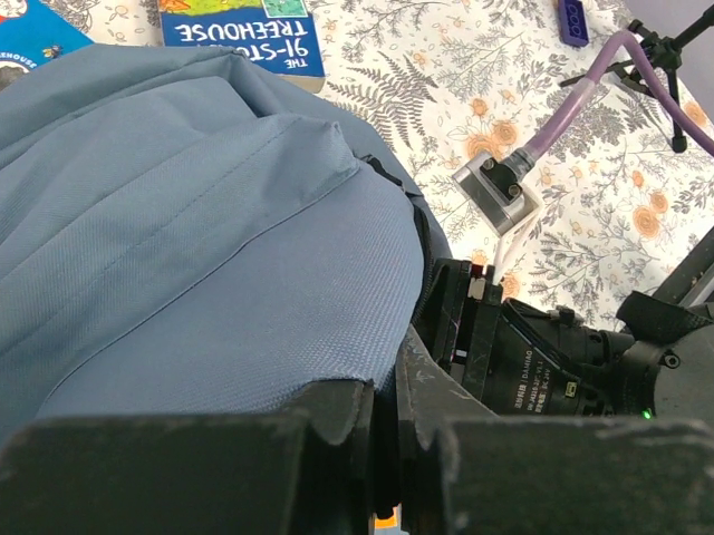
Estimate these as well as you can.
Question: How far is the spot at pixel (598, 279) from me, looking through this camera?
Answer: About 49.2 centimeters

Question: Check whether the spot at pixel (389, 370) lies at a greater depth than the spot at pixel (609, 151).
Answer: No

Question: is the spot at pixel (378, 76) nearer to camera compared to the spot at pixel (523, 369)
Answer: No

Question: Work out how far the spot at pixel (409, 117) is from the camera's viewpoint.
Answer: About 47.8 centimeters

Question: For the log: distance between the spot at pixel (523, 369) and the spot at pixel (389, 370)?
Answer: About 13.9 centimeters

Question: How far away does the spot at pixel (297, 38) sit from the point where this was shot?
Answer: About 43.3 centimeters

Question: How much distance lies between the spot at pixel (297, 38) and the spot at pixel (378, 76), point to point?
Answer: About 9.0 centimeters

Question: Based on this photo, what's the distance between the spot at pixel (598, 279) and the spot at pixel (409, 117)?
Answer: About 26.2 centimeters

